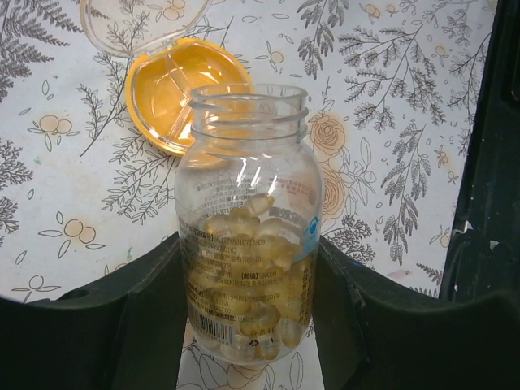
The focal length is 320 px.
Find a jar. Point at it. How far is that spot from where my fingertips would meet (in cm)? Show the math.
Where the fingertips would meet: pixel (250, 236), depth ≈ 14.9 cm
Jar: pixel (249, 188), depth ≈ 9.5 cm
Ahead = object depth - fingertip depth = 9.5 - 14.9 = -5.4 cm
Right of the fingertips ≈ 0.0 cm
Down from the fingertips ≈ -2.1 cm
Straight-line distance = √(ahead² + right² + down²) = √((-5.4)² + 0.0² + (-2.1)²) = 5.8 cm
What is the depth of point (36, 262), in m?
0.16
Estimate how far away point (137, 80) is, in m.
0.18
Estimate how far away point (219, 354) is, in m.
0.11
